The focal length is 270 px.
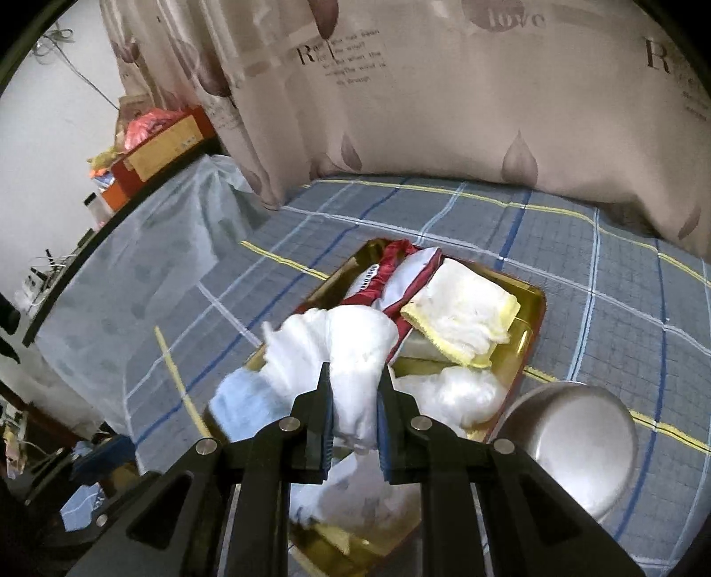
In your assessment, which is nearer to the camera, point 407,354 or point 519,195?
point 407,354

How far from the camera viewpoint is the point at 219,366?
0.281m

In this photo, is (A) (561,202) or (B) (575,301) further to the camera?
(A) (561,202)

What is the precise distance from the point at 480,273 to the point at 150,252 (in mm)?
853

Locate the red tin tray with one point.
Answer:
(531, 319)

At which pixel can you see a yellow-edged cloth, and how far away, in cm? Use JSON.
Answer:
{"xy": [467, 315], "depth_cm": 17.0}

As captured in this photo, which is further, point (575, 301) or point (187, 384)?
point (187, 384)

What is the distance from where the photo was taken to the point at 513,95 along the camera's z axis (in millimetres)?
216

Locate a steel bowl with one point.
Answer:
[578, 448]

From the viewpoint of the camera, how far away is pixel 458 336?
0.553 feet

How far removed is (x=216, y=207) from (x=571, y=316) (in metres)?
0.893

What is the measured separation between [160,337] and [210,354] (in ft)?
0.496

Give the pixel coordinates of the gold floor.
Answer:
[520, 351]

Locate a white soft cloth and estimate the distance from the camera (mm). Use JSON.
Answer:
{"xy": [356, 369], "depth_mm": 106}

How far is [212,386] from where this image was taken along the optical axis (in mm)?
264

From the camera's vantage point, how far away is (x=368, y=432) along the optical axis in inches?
3.71

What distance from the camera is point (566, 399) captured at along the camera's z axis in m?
0.122

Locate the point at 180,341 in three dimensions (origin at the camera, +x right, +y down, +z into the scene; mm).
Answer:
(-251, 57, 334)

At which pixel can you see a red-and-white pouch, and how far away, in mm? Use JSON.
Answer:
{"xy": [391, 275], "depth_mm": 212}

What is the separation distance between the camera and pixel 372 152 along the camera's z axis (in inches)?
16.32

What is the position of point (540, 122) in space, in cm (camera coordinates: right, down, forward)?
(22.6, -21.7, 22.0)

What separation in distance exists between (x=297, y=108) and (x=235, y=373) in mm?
513

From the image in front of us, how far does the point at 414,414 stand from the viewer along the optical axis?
3.30 inches
